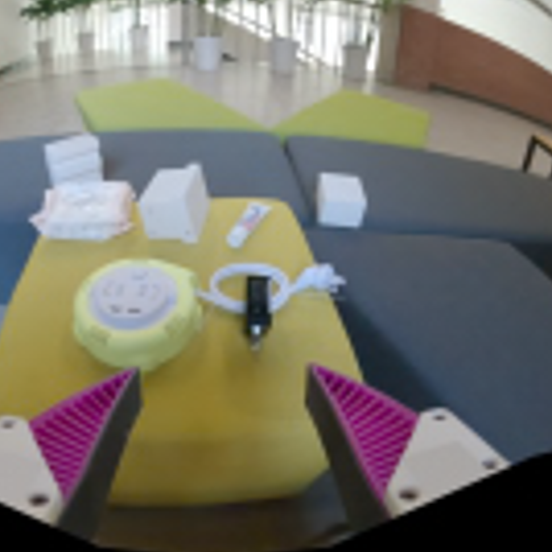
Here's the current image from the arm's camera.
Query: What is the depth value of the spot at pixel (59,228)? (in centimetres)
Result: 45.3 cm.
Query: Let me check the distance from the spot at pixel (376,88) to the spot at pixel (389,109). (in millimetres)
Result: 2810 mm.
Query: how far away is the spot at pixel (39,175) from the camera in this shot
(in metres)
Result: 0.695 m.
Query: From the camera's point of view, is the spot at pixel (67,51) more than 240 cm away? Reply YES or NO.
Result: YES.
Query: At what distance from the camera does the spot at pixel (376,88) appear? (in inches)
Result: 146.5 in.
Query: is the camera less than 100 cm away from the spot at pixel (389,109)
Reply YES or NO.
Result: NO.
